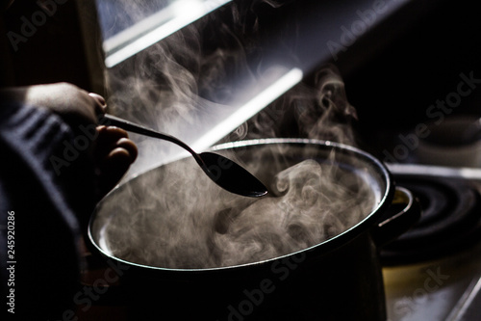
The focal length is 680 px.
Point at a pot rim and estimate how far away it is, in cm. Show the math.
Location: (324, 245)
Endpoints: (90, 242), (393, 184)
Size in pixels = √((393 − 90)² + (242 − 184)²) = 309 px
Real size ≈ 22.2 cm
Depth = focal length × real size ÷ size in pixels = 680 × 22.2 ÷ 309 = 48.9 cm
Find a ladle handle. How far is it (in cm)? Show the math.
Location: (145, 132)
Endpoints: (100, 115), (203, 162)
Size in pixels = √((203 − 100)² + (162 − 115)²) = 113 px
Real size ≈ 9.1 cm
Depth = focal length × real size ÷ size in pixels = 680 × 9.1 ÷ 113 = 54.8 cm
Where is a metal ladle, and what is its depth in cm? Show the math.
Location: (205, 160)
Endpoints: (105, 114), (266, 193)
Size in pixels = √((266 − 105)² + (193 − 114)²) = 179 px
Real size ≈ 15.9 cm
Depth = focal length × real size ÷ size in pixels = 680 × 15.9 ÷ 179 = 60.4 cm
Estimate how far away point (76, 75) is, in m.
0.783
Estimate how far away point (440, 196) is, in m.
0.796
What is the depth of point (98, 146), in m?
0.557
